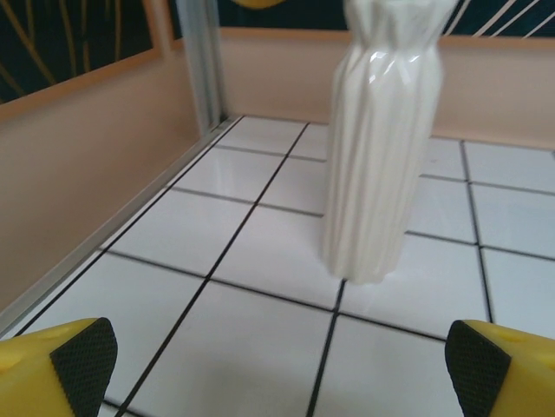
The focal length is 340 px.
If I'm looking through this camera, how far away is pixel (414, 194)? About 21.4 cm.
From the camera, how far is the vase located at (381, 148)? About 18.5 cm.
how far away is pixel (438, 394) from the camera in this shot About 19.0 cm.
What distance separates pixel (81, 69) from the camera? About 33.2 cm.
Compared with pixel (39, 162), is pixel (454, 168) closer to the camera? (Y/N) N.
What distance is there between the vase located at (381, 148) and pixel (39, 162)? About 28.9 cm.
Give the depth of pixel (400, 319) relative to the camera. About 22.9 cm.
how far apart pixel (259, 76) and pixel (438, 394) About 45.7 cm.
